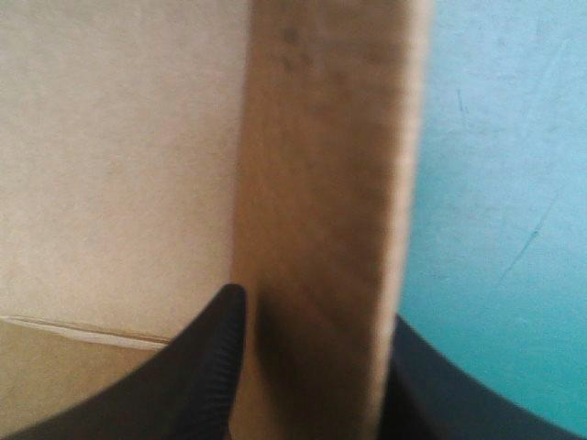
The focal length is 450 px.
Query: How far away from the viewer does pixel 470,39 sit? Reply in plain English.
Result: Estimated at 0.150 metres.
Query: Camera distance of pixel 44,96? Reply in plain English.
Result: 0.166 metres from the camera.
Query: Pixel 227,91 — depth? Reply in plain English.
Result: That's 0.160 metres.
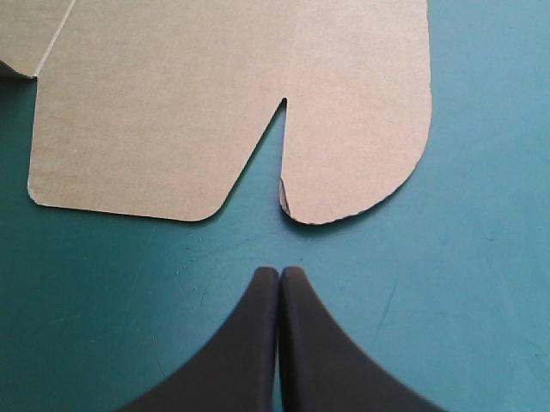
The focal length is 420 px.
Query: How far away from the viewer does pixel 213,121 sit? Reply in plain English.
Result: Estimated at 0.283 metres.
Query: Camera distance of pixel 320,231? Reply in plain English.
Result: 0.250 metres from the camera.
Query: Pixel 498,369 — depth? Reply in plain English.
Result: That's 0.217 metres.
